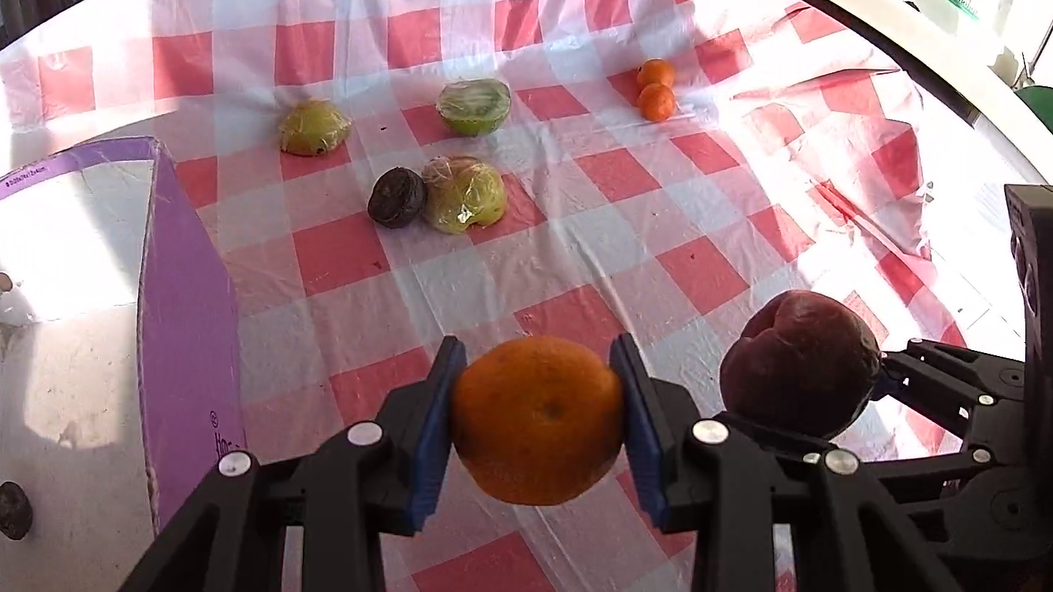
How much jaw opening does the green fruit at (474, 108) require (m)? About 0.057 m
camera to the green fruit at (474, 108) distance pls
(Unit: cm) About 34.5 cm
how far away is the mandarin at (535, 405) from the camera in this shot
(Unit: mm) About 90 mm
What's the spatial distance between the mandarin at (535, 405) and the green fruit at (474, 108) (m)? About 0.294 m
